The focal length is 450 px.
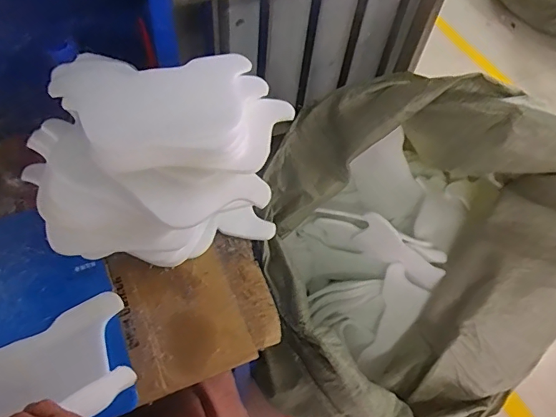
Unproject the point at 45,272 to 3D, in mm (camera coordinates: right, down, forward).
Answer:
(-317, 87, 597)

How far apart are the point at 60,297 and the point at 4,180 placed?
8.68 inches

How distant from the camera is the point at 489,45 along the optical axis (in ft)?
6.069

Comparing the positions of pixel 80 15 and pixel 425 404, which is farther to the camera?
pixel 425 404

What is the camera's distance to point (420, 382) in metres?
0.772

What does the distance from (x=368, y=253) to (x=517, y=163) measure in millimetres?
300

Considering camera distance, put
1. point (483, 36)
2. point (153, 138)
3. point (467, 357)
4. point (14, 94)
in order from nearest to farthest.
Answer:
1. point (153, 138)
2. point (14, 94)
3. point (467, 357)
4. point (483, 36)

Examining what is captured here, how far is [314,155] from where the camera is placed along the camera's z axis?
84.1cm

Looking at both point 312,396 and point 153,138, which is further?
point 312,396

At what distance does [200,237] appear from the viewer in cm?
61.9

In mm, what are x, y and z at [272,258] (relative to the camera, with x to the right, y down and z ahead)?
(-11, 90, 810)

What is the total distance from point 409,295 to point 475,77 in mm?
406

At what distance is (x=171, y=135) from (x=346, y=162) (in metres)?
0.401

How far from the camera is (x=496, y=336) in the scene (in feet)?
2.438

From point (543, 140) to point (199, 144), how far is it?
54.1 centimetres

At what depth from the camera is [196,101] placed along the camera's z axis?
0.517 meters

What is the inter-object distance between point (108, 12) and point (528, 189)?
70.9cm

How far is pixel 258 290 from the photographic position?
62.1 cm

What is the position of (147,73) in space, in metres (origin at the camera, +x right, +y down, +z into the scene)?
(-0.161, -0.165, 0.547)

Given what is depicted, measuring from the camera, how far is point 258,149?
55.6cm

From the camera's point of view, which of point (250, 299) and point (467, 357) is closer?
point (250, 299)

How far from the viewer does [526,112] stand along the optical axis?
0.712 m

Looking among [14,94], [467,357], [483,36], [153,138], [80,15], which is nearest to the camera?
[153,138]
